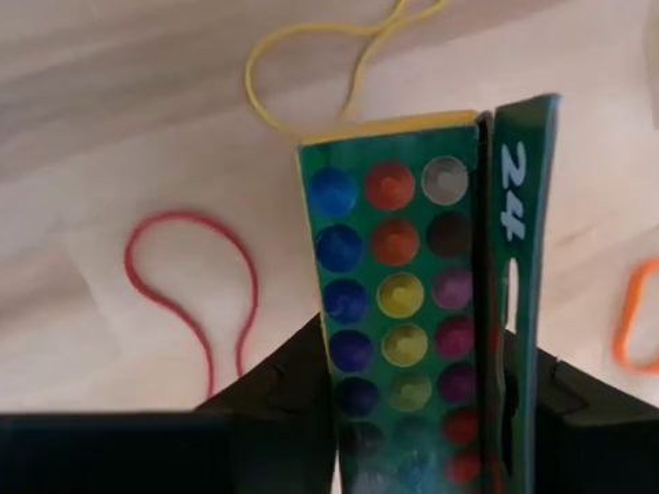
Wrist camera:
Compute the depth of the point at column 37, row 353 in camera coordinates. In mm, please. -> 151 millimeters.
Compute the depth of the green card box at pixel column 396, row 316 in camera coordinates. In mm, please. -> 74 millimeters.
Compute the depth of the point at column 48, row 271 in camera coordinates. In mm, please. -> 147 millimeters.
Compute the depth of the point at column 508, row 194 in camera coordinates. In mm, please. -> 60 millimeters.
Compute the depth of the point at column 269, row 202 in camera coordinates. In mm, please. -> 160 millimeters.
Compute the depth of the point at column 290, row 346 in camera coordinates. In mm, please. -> 82 millimeters.
